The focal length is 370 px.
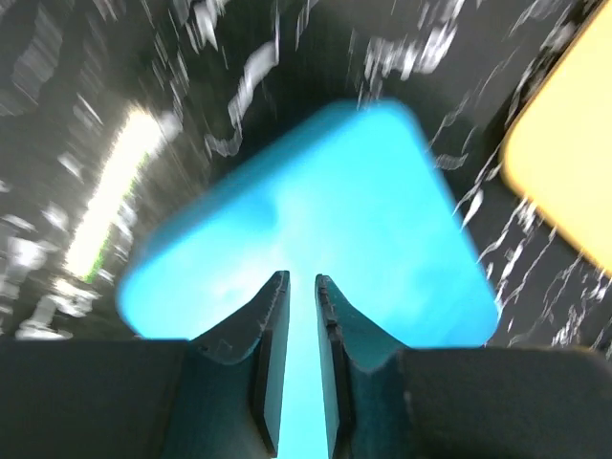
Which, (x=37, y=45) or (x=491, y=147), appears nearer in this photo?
(x=37, y=45)

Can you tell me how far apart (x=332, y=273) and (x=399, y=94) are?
5.53 inches

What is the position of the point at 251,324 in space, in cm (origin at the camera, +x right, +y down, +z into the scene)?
(-1.4, 2.2, 8.9)

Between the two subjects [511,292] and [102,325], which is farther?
[511,292]

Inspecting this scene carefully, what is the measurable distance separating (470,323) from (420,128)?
0.14 metres

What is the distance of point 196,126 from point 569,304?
15.07 inches

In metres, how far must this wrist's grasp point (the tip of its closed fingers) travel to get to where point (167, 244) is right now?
0.09

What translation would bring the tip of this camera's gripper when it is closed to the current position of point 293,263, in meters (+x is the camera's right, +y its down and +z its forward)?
(-0.006, -0.003, 0.057)

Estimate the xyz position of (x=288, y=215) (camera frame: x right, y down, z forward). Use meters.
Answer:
(-0.010, -0.009, 0.198)

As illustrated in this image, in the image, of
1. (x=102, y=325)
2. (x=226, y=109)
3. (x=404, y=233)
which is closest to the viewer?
(x=404, y=233)

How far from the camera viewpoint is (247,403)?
55 mm

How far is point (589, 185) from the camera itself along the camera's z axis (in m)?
0.33

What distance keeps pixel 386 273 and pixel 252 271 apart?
0.08m

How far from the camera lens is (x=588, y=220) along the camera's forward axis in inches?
13.24

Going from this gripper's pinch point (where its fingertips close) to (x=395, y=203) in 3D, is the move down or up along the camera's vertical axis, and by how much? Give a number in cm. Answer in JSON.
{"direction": "up", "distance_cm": 3.6}

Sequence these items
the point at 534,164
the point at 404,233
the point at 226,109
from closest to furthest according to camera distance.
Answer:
1. the point at 404,233
2. the point at 226,109
3. the point at 534,164

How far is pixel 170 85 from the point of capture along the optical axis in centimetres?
22.6

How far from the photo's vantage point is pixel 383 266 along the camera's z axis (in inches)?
8.66

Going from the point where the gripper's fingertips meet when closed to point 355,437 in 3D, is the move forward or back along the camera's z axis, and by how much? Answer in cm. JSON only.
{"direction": "back", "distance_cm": 9.0}

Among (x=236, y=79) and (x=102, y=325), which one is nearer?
(x=236, y=79)

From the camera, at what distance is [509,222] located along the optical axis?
31.9 centimetres

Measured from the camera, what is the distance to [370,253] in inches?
8.48

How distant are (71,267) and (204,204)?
0.337ft

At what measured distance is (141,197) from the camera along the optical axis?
0.24m

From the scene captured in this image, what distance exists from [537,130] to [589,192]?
88 millimetres

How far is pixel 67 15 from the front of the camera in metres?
0.20

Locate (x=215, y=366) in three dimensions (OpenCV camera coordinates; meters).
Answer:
(-0.010, 0.015, 0.042)
